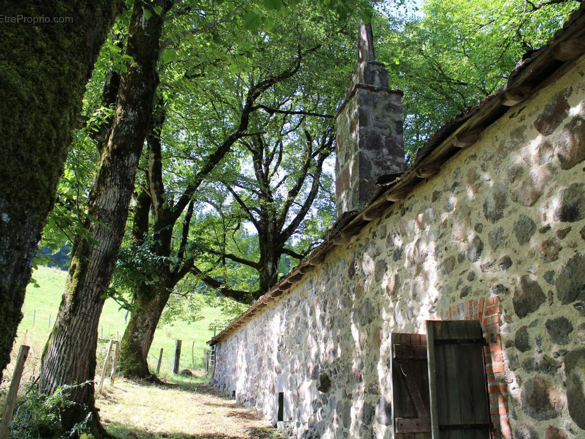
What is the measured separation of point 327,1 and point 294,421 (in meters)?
6.19

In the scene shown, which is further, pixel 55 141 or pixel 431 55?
pixel 431 55

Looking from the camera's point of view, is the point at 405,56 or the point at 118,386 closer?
the point at 118,386

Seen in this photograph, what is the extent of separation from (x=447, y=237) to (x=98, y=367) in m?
11.4

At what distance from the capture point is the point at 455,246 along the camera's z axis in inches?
143

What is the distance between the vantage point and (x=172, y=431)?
706 cm

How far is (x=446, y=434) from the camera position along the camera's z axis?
3053 millimetres

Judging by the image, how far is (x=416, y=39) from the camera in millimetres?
13918

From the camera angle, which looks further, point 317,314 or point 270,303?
point 270,303

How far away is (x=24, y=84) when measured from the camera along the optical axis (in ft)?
6.47

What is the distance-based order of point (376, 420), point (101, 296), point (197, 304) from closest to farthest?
1. point (376, 420)
2. point (101, 296)
3. point (197, 304)

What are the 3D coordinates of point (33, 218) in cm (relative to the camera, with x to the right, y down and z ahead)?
(-107, -1, 197)

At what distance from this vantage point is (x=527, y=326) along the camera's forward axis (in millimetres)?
2845

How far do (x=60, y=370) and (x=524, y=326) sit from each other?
5076 mm

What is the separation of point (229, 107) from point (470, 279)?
11.3 m

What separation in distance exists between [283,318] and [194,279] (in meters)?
9.61

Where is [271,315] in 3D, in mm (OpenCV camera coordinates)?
(-447, 2081, 10182)

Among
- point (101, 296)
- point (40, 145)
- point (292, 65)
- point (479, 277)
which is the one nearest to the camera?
point (40, 145)

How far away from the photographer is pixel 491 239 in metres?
3.24

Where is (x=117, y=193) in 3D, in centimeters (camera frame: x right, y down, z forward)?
(-224, -33, 609)

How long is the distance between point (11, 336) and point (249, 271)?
67.3 ft

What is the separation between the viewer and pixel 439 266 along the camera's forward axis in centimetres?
382

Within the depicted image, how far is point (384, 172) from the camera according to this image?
6.36m
